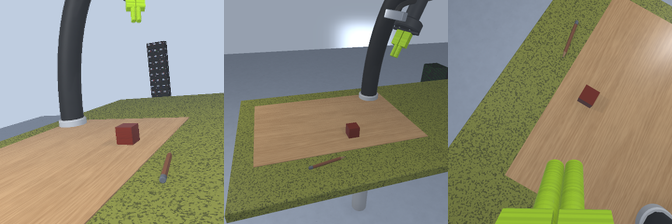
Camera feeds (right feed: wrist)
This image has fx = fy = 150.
<question>What's the image-vertical offset of the pencil at column 570, row 38 from the gripper's line in the wrist camera? Round it.</question>
<answer>0.12 m up in the wrist view.</answer>
<question>Would moving the gripper 0.6 m in its pointing direction leave it still before the pencil at column 570, row 38? (yes/no)</question>
<answer>No.</answer>
<question>Lateral shift needed to align the end effector with the cube at column 588, row 96? Round it.</question>
<answer>For the cube at column 588, row 96: 0.03 m to the right.</answer>
